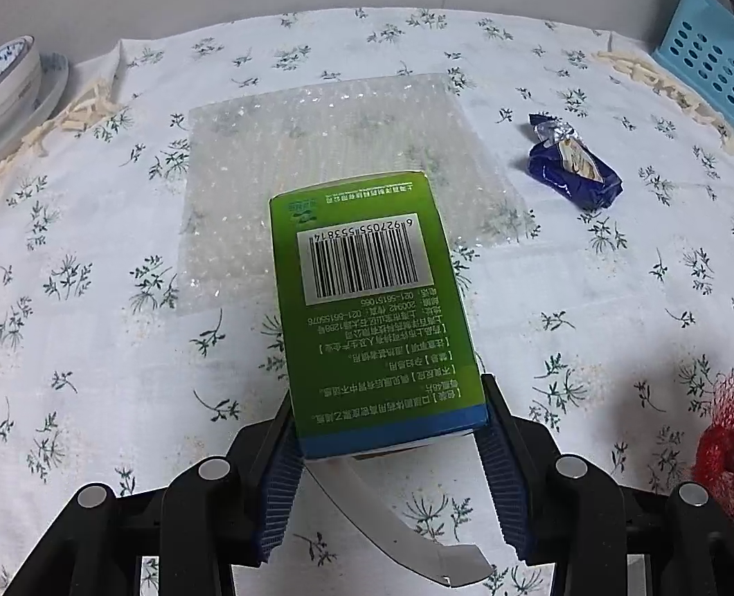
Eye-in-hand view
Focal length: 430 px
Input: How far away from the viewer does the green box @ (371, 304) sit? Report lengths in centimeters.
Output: approximately 10.6 centimeters
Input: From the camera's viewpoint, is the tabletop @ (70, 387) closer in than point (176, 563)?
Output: no
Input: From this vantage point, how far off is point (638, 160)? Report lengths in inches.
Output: approximately 12.6 inches
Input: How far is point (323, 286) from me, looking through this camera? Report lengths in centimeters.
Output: approximately 10.8 centimeters
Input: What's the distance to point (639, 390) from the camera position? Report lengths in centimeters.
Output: approximately 22.9 centimeters
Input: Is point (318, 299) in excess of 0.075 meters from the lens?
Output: yes
